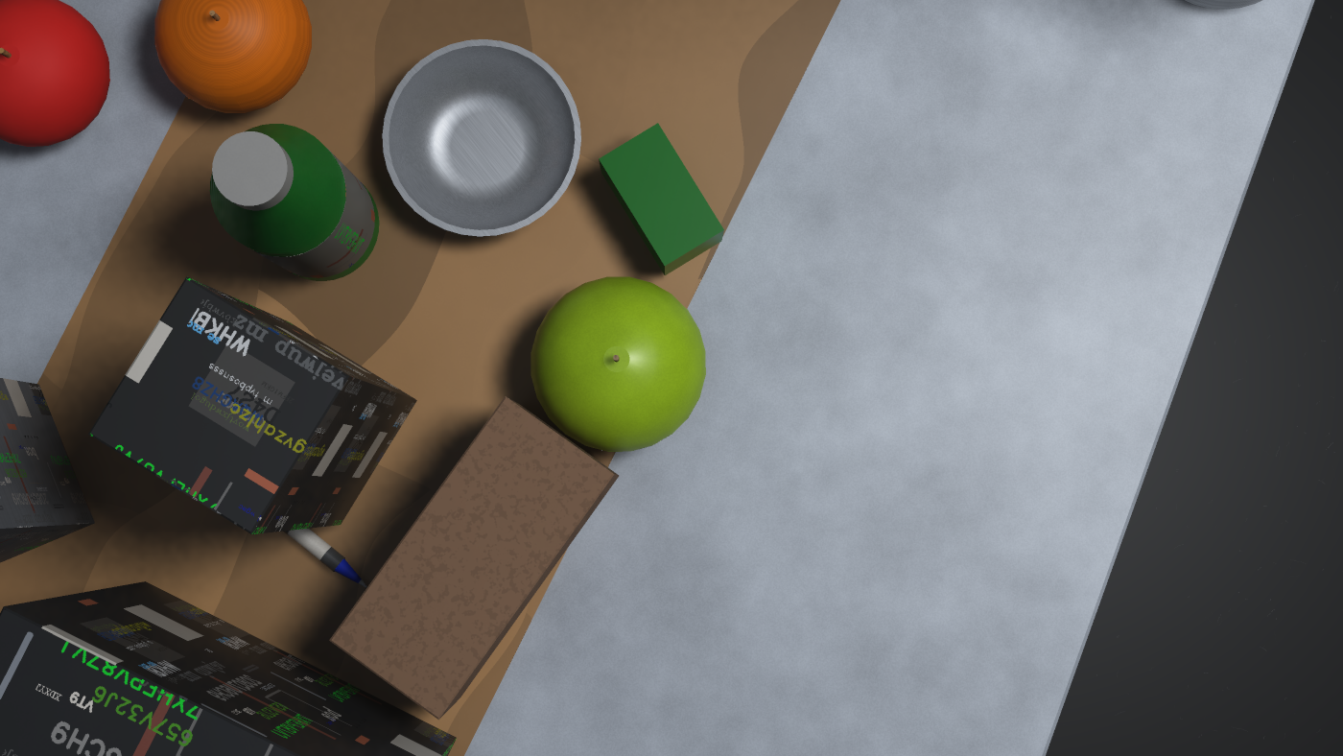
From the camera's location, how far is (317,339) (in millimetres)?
940

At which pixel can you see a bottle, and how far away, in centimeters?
(293, 201), 80.5 centimeters

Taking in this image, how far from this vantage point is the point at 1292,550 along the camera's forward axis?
1666mm

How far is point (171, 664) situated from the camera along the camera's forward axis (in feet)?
2.558

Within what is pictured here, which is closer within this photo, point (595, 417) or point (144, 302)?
point (595, 417)

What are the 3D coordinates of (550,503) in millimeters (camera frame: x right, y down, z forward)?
(-53, 54, 849)

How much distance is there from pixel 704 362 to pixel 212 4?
275 millimetres

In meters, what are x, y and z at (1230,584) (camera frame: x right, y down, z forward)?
(0.474, 0.176, 1.664)

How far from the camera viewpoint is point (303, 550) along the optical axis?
937mm

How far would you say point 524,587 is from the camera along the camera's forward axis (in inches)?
33.34

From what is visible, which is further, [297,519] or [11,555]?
[11,555]

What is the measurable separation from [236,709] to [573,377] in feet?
0.697

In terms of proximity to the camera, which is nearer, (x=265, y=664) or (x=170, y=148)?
(x=265, y=664)

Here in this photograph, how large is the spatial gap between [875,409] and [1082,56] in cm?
20.0

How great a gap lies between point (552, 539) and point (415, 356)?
5.63 inches

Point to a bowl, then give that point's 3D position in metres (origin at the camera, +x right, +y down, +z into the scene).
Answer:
(482, 137), at (-0.091, -0.116, 0.945)

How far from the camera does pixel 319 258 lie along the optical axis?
874 millimetres

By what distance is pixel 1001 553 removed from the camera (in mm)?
939

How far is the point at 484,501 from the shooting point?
0.849 m
